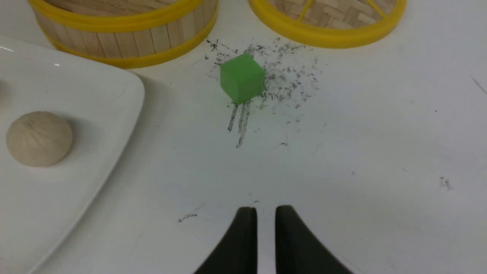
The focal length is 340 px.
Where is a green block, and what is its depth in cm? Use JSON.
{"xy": [242, 73], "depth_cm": 35.1}
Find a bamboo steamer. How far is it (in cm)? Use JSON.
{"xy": [127, 33], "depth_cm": 35.3}
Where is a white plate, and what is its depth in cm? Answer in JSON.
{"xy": [54, 82], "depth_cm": 36.9}
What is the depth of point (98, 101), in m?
0.359
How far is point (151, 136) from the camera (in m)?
0.345
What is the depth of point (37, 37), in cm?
41.2
